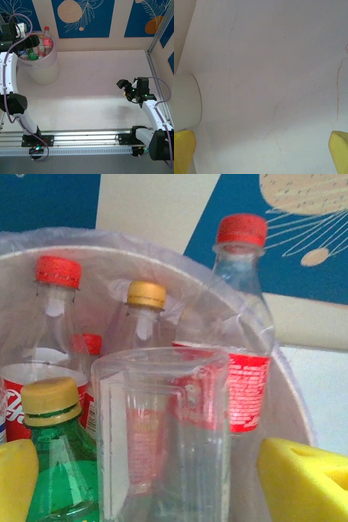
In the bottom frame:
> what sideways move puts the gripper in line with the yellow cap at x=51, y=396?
Left 4.8 cm.
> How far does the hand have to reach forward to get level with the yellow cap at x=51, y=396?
~4.8 cm.
